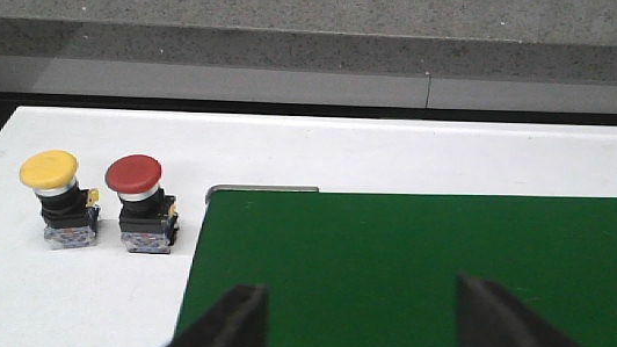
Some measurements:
Input: Give me the range from the camera to the yellow button at (51, 168).
Output: About 40.8 centimeters.
Input: What is the direct line distance between the yellow button at (51, 168) and the red button at (133, 174)?
Output: About 5.9 centimeters.
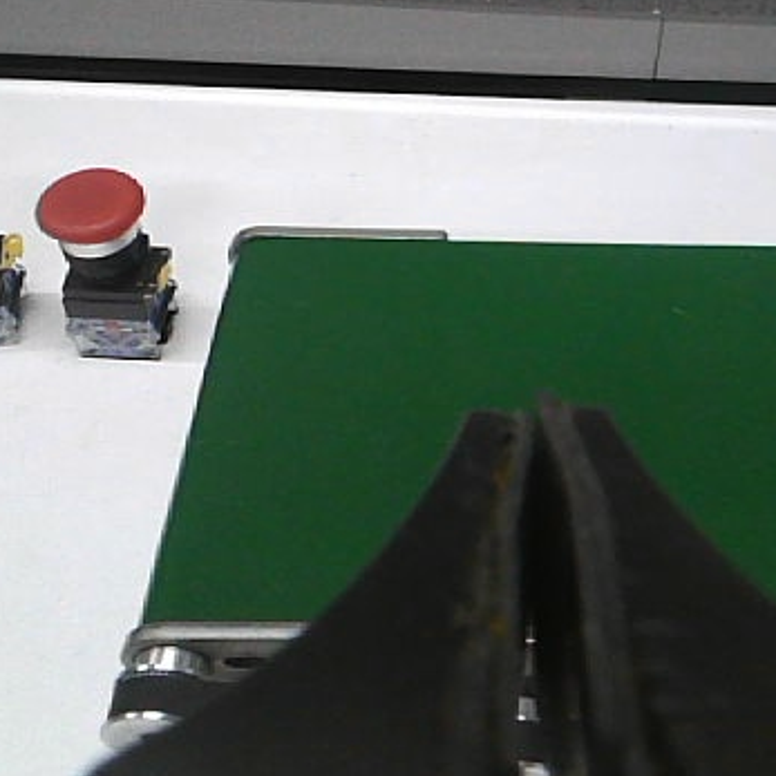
Input: Give me the range from the camera to the red button at (90, 206).
Output: About 40.7 centimeters.
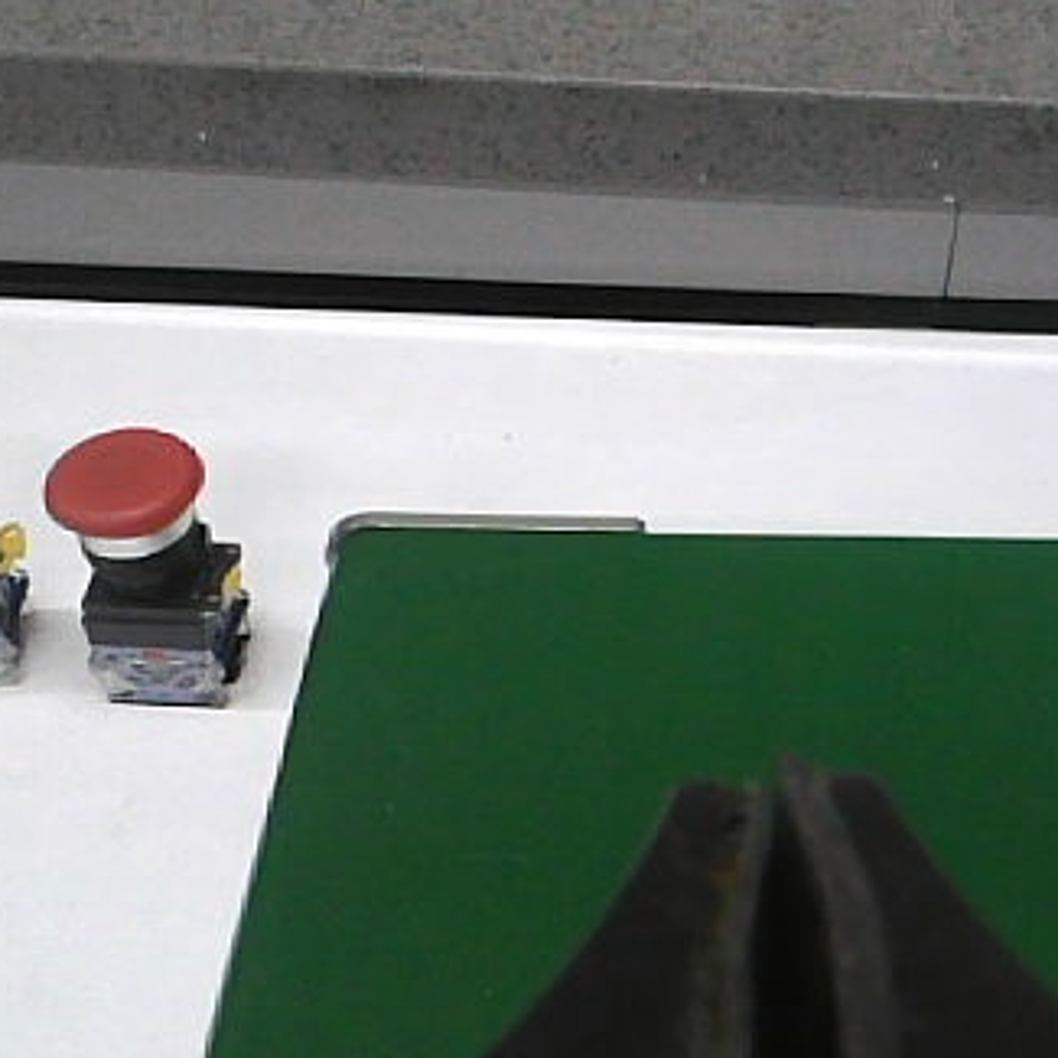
Input: Give me the range from the camera to the red button at (122, 483).
Output: About 40.6 centimeters.
